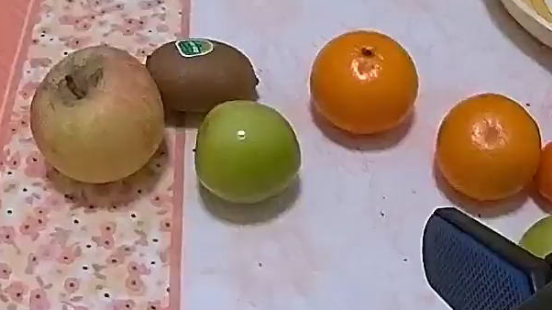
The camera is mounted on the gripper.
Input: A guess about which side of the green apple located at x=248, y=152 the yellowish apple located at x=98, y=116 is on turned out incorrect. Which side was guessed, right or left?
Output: Right
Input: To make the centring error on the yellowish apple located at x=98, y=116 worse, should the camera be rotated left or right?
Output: Right
